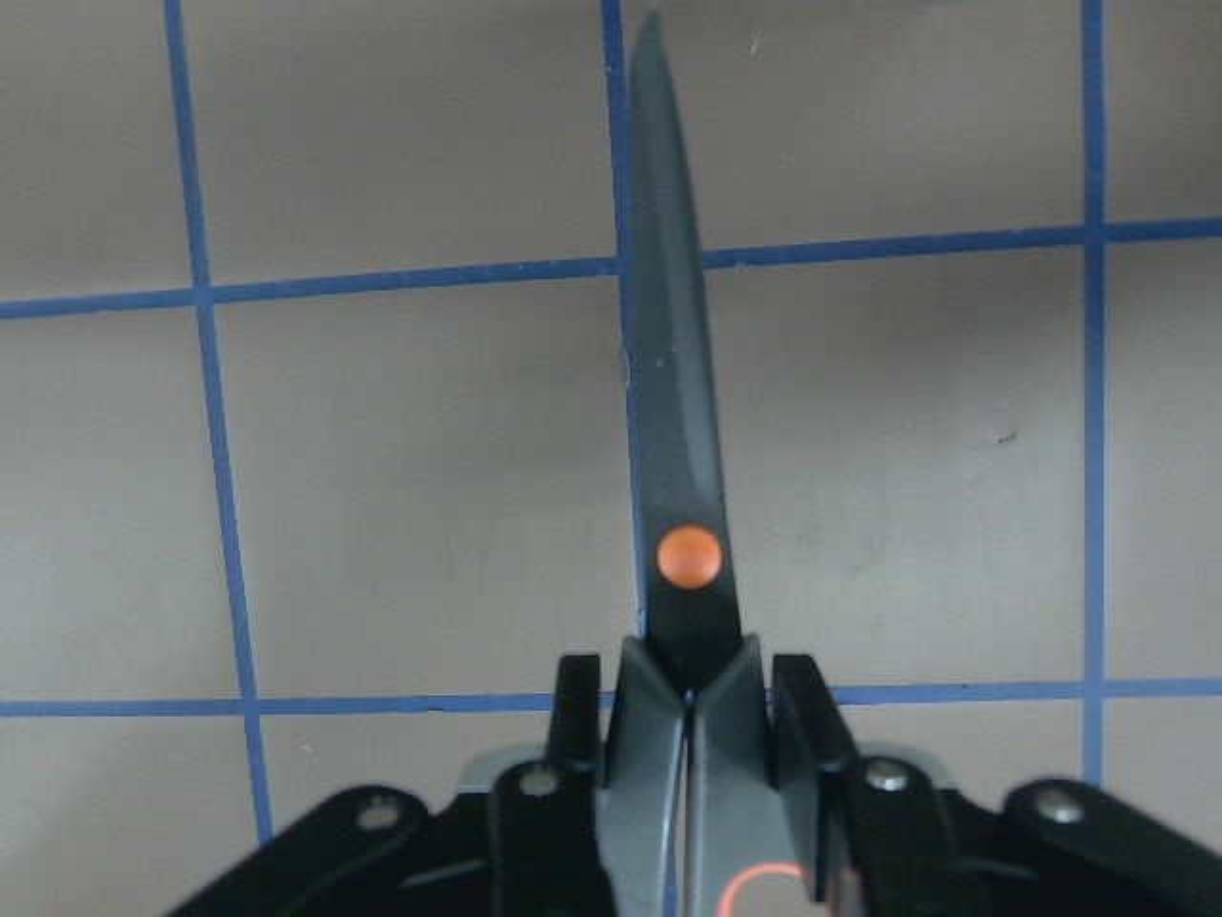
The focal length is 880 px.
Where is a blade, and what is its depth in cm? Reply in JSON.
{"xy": [694, 635], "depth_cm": 14.4}
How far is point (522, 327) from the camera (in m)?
0.48
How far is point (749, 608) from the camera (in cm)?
48.4
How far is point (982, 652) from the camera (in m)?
0.47
